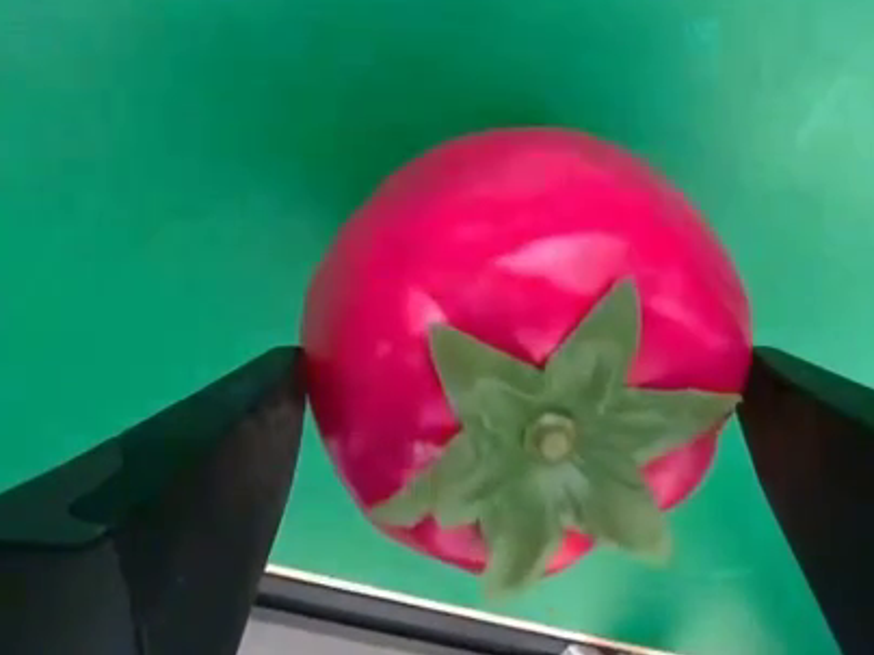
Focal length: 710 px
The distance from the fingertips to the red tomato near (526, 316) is 1 inch.
